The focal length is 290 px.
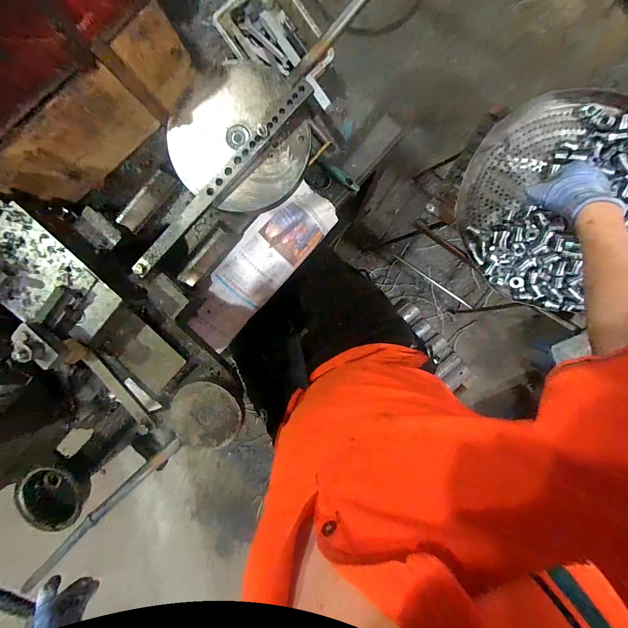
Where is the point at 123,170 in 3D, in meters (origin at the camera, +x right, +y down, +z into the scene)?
(-0.353, -0.265, 0.536)

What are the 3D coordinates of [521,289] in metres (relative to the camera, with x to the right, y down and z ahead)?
(0.403, -0.047, 0.562)

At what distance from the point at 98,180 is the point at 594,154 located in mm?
898

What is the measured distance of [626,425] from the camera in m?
0.206

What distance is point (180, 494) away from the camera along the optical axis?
1381 millimetres

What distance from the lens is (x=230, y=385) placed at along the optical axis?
16.89 inches

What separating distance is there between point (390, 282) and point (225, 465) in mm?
1139

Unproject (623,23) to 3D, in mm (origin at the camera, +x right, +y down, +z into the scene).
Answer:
(1068, -1004, 1002)

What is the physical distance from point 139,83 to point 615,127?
0.780 m

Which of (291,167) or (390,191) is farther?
(390,191)

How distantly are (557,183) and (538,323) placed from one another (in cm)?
97.5

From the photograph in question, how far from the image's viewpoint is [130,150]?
519mm

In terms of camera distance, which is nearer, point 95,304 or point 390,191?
point 95,304

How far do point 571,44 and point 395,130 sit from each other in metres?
1.287

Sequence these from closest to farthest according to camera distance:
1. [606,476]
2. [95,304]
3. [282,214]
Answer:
[606,476], [95,304], [282,214]

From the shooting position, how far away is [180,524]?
4.587ft

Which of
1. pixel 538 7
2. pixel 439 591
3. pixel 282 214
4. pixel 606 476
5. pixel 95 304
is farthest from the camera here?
pixel 538 7

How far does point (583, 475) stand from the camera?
17.6 cm

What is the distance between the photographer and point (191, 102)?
1.264 ft

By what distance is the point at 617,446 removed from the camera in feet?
0.628

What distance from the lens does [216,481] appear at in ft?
4.552

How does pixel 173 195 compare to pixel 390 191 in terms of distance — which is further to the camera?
pixel 390 191

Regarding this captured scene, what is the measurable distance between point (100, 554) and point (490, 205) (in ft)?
6.324
